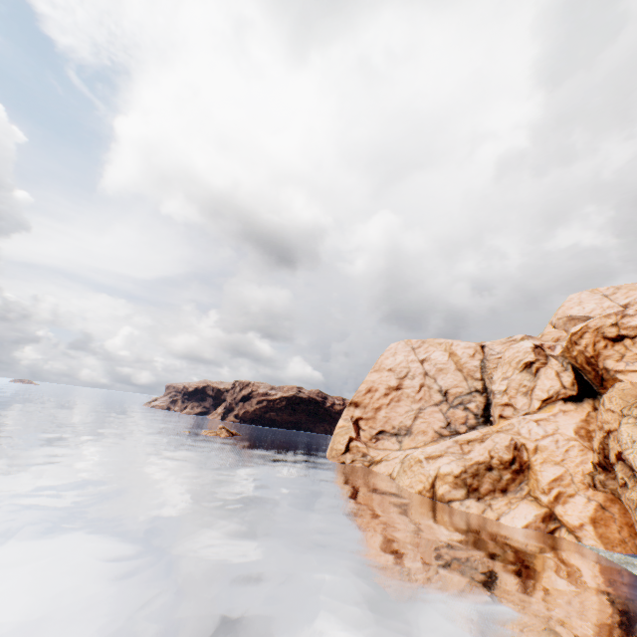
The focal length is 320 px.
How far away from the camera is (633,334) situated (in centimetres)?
3966

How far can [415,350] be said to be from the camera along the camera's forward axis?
75.0 meters

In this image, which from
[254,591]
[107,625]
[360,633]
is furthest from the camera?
[254,591]

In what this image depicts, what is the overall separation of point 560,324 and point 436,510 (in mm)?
50084

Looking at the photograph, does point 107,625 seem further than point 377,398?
No

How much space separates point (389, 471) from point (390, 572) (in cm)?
3228

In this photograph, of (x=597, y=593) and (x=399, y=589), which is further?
(x=597, y=593)

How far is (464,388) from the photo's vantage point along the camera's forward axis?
205 ft

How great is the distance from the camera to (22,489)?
78.6ft

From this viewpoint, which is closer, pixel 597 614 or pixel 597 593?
pixel 597 614

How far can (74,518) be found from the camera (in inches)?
794

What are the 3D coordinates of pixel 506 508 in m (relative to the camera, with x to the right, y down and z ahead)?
(19.22, 19.42, 32.62)

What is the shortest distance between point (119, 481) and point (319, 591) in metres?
22.7

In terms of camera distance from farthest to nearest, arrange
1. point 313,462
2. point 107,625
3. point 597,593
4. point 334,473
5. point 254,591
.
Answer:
point 313,462 > point 334,473 > point 597,593 > point 254,591 > point 107,625

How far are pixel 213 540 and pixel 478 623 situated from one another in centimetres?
1455

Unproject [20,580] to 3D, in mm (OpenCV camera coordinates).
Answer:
(-12635, 11116, 13500)

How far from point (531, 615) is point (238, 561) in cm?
1504

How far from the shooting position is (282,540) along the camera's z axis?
2058 cm

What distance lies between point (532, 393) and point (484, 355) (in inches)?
723

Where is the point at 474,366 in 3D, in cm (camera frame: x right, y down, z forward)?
(3083, 955, 6303)

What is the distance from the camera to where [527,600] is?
55.9 ft

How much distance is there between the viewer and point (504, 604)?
1636 cm

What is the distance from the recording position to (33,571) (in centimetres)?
1422
